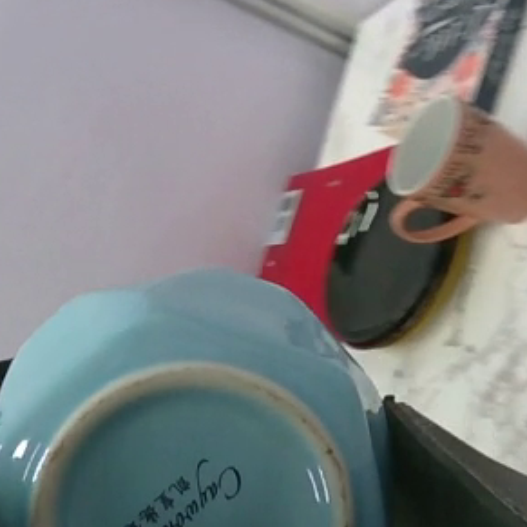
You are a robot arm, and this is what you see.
On a slide of this picture viewed from its reverse side, which way from the blue mug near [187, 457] is the salmon-handled cup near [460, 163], left or right?

Left

In the camera view, does sliding the salmon-handled cup toward the blue mug mean moving it right or left?

Left

If you cropped rows off the top of the photo one at a time, which of the blue mug or the salmon-handled cup would disappear first?

The salmon-handled cup

Trimming the image from the top edge downward, which of the blue mug or the salmon-handled cup stays visible longer?

The blue mug

